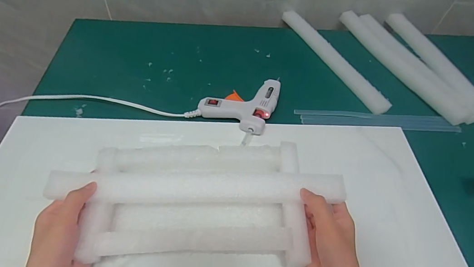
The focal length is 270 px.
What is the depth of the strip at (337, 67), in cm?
54.6
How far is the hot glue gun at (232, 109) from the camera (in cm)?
44.9
